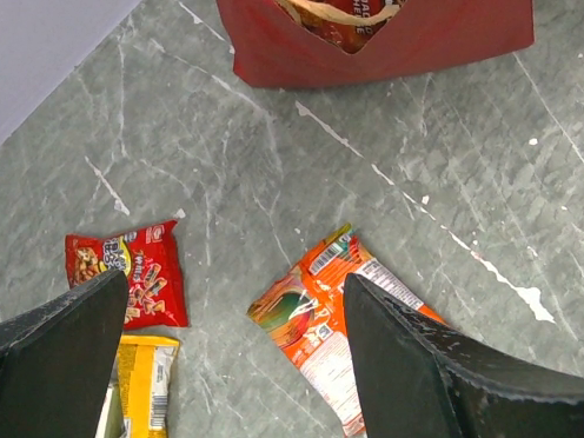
<question>Along the gripper's forward direction, how far do the fingertips have left to the yellow packet at column 144, row 356?
A. 2.5 inches B. 4.7 inches</question>
<answer>B.</answer>
<question>How far must the end effector move forward until its tips are level with the red chip packet at column 144, row 253?
A. 8.2 inches B. 3.8 inches</question>
<answer>A.</answer>
<question>How far sideways must you move the gripper to be aligned with the yellow packet at column 144, row 356?
A. 4.4 inches right B. 4.4 inches left</question>
<answer>B.</answer>
<question>How much left-right adjustment before the fingers are lined up with the red chip packet at column 144, row 253?
A. 4.6 inches left B. 4.6 inches right</question>
<answer>A.</answer>
